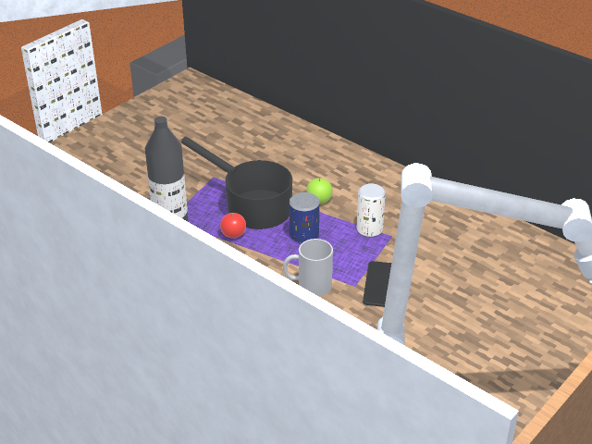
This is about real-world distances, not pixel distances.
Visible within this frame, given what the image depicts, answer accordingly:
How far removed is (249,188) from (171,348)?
883mm

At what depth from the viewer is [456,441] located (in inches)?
55.42

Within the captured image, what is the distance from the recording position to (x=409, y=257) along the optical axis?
191.4 cm

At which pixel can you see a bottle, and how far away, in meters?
[166,169], 2.404 meters

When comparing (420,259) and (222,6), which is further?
(222,6)

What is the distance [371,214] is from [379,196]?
0.168 ft

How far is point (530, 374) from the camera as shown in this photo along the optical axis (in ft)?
7.070

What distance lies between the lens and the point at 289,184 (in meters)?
2.591

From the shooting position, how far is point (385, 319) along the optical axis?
2031mm

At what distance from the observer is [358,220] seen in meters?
2.506

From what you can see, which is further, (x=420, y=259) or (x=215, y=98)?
(x=215, y=98)

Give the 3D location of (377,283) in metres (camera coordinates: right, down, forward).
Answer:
(0.192, 0.144, 2.369)

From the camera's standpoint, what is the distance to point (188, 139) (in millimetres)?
2639

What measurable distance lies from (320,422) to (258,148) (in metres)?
1.321

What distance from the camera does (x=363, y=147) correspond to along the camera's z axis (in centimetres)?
282.7

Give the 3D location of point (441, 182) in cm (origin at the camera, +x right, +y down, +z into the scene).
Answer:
(26.3, -7.1, 182.5)

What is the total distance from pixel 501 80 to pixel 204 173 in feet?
2.730

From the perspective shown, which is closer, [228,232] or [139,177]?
[228,232]
